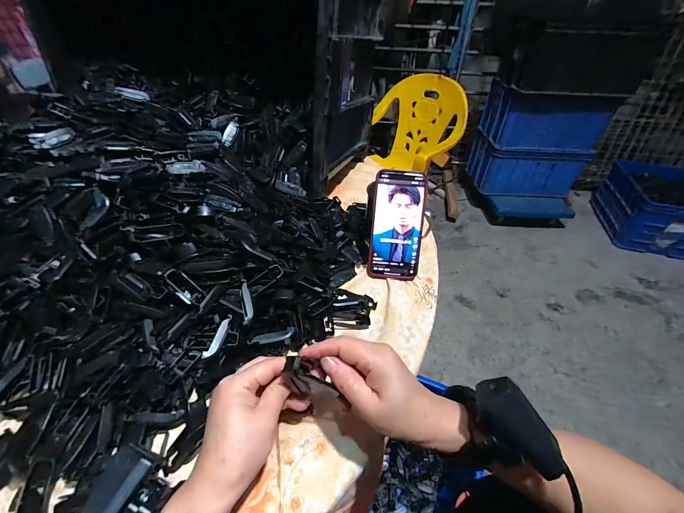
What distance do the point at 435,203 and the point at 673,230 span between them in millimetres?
1362

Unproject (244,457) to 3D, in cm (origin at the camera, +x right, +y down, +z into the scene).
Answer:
(-7.1, 14.7, 22.6)

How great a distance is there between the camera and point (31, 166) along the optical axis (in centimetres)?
41.6

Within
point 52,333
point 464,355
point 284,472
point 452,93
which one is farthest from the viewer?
point 452,93

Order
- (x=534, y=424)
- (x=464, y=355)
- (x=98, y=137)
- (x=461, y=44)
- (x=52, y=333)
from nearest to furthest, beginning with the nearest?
(x=534, y=424), (x=52, y=333), (x=98, y=137), (x=464, y=355), (x=461, y=44)

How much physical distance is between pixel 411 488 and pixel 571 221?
2.067 m

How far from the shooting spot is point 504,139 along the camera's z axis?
1.834 meters

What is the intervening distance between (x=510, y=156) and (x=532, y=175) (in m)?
0.237

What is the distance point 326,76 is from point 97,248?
381 millimetres

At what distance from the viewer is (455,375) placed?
1.232m

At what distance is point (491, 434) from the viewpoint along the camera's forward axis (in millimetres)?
228

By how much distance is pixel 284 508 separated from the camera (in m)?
0.267

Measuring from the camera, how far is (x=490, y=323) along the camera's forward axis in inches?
54.81

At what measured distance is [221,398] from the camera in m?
0.244

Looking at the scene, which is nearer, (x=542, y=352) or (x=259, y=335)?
(x=259, y=335)

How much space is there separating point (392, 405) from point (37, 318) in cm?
38.6

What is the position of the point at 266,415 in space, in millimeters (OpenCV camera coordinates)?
(-60, 127, 246)

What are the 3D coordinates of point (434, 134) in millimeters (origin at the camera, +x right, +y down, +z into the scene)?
(500, -661, 1669)

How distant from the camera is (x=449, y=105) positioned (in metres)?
1.558

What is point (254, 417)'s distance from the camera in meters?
0.242

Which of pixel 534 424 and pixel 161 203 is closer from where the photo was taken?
pixel 534 424

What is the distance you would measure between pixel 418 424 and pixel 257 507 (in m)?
0.159

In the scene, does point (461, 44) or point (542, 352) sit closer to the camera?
point (542, 352)
